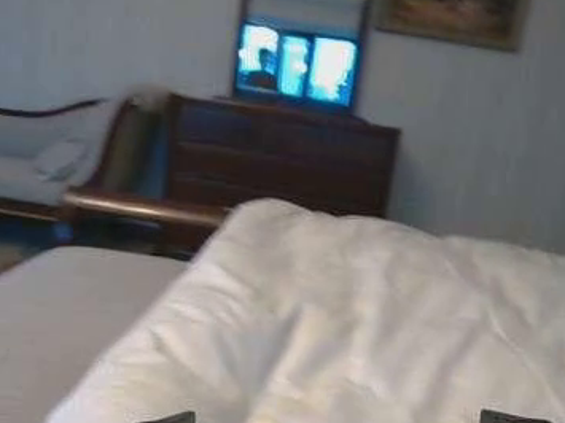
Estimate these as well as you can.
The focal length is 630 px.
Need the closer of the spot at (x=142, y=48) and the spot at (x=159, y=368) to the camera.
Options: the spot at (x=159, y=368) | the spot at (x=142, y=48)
the spot at (x=159, y=368)
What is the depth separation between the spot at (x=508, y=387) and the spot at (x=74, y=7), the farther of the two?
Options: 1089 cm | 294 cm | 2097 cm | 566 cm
294 cm
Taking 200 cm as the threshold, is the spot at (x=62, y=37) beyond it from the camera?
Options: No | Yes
Yes
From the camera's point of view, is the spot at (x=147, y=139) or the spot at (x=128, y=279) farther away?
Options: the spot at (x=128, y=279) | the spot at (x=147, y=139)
the spot at (x=147, y=139)
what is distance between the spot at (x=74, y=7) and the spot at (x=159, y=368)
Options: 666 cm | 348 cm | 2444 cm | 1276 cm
348 cm
